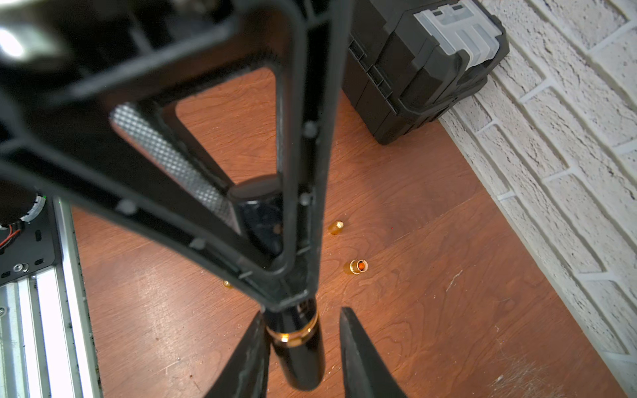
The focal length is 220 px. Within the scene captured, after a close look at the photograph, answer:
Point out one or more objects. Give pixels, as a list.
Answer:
- gold ring (294, 336)
- glossy black lipstick (299, 355)

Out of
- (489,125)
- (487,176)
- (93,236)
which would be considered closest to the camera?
(93,236)

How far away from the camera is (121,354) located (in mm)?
287

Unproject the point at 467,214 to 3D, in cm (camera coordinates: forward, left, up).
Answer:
(44.1, -31.5, -3.4)

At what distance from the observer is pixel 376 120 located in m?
0.431

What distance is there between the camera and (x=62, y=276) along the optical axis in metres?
0.302

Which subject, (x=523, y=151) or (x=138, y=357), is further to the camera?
(x=523, y=151)

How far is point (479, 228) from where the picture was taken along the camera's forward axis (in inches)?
17.17

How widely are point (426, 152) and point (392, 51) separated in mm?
217

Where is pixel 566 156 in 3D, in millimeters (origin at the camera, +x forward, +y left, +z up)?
(373, -432, 61)

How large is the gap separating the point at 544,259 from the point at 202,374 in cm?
64.1

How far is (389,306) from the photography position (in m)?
0.360

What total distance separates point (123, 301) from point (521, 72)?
0.712m

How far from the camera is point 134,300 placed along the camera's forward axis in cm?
30.7

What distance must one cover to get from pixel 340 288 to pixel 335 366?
0.099 metres

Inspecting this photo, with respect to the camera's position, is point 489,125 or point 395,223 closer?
point 395,223

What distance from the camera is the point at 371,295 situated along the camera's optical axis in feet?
1.185

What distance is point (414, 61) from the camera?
0.316m
